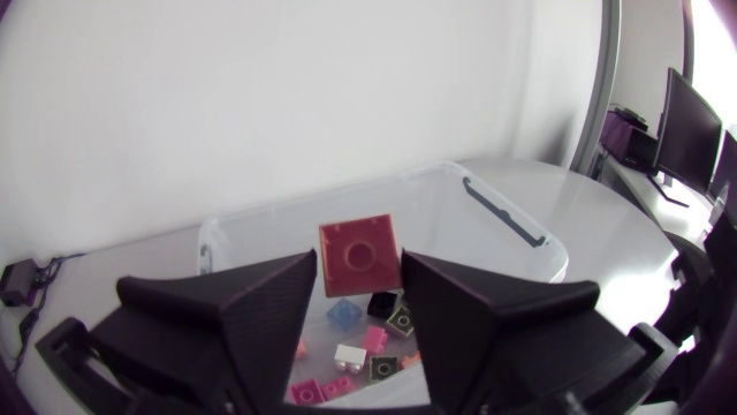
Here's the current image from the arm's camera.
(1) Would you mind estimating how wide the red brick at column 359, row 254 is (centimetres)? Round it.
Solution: 3 centimetres.
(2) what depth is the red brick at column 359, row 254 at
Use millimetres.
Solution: 104 millimetres.
